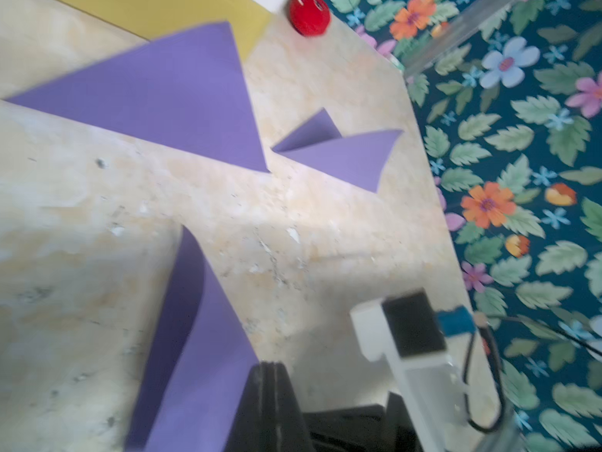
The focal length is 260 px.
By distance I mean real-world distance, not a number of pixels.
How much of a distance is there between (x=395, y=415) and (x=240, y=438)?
0.529 ft

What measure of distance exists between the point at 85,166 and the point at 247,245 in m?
0.132

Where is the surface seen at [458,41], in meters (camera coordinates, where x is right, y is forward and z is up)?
(0.360, 0.649, 0.400)

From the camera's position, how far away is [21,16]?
0.516 feet

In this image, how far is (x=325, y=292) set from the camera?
11.29 inches

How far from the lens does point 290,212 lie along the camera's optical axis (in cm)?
28.4

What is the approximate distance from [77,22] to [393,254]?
16.96 inches

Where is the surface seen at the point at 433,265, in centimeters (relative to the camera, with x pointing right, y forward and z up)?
(24.1, 50.9, -7.0)

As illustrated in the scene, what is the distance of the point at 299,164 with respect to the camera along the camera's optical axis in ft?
1.039

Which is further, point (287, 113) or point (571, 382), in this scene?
point (571, 382)

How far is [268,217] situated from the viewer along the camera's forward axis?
0.259 meters

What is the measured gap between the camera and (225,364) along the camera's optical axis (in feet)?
0.619

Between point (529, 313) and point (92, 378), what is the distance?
721 mm

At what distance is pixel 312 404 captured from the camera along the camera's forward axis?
234mm

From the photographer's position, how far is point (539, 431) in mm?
552

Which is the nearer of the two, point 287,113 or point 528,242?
point 287,113

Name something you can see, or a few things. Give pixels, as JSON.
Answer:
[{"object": "paper", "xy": [194, 358]}]

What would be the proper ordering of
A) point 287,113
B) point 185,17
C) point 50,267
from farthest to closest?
1. point 287,113
2. point 185,17
3. point 50,267
